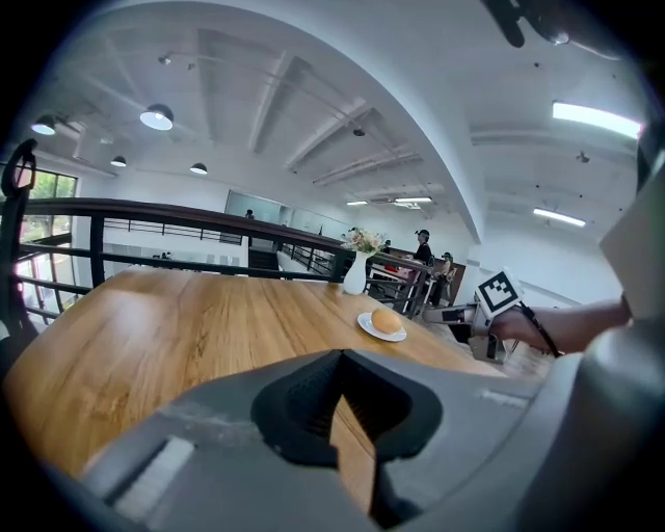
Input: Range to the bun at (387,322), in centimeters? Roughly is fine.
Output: The estimated depth of the bun at (387,322) from the camera is 41 cm.
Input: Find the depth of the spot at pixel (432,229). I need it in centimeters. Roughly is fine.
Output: In this image, the depth of the spot at pixel (432,229) is roughly 466 cm.
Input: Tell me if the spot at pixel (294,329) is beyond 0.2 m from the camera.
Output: Yes.
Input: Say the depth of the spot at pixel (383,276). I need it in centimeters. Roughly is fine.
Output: The spot at pixel (383,276) appears at a camera distance of 272 cm.
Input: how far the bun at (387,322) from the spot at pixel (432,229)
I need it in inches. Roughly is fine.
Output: The distance of the bun at (387,322) from the spot at pixel (432,229) is about 215 in.
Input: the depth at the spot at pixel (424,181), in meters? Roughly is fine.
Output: The distance between the lens and the spot at pixel (424,181) is 3.44 m.
